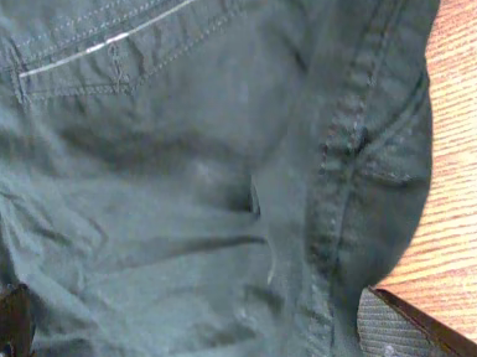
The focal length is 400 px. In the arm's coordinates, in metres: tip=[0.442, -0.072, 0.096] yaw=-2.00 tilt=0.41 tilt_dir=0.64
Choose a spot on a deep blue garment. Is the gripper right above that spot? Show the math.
Deep blue garment: at (122, 110)
Spot straight below the gripper: (282, 188)
Error right in the picture ≈ -0.086 m
Error up in the picture ≈ 0.031 m
Picture right, in the arm's axes = (cos(yaw), sin(yaw)) = (cos(-2.00), sin(-2.00)) = (-0.416, -0.909)
Picture up, in the arm's axes = (-sin(yaw), cos(yaw)) = (0.909, -0.416)
Move = error right * picture right + error up * picture up = -0.086 * (-0.416, -0.909) + 0.031 * (0.909, -0.416) = (0.064, 0.065) m
New position = tip + move = (0.442, -0.072) + (0.064, 0.065) = (0.506, -0.007) m
Length of the move = sqrt(0.064^2 + 0.065^2) = 0.091 m
Lined up (within 0.02 m)? 0.091 >= 0.02, so no
